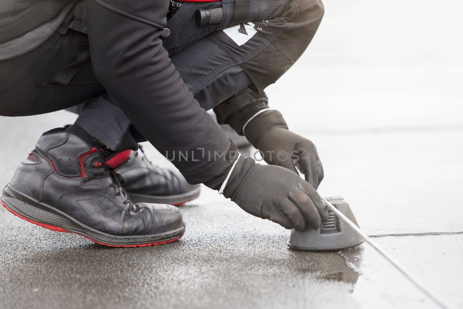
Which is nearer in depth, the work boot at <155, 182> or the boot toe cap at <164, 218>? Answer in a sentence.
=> Pretty sure it's the boot toe cap.
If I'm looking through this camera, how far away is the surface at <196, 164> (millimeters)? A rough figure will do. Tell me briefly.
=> 1027 mm, roughly.
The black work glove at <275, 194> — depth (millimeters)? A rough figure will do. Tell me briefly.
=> 1044 mm.
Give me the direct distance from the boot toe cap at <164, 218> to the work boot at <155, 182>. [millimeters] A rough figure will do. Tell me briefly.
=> Roughly 242 mm.
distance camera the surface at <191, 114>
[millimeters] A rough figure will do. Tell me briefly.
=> 1002 mm, roughly.
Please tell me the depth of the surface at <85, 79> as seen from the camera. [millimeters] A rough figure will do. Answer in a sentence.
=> The surface at <85, 79> sits about 1142 mm away.
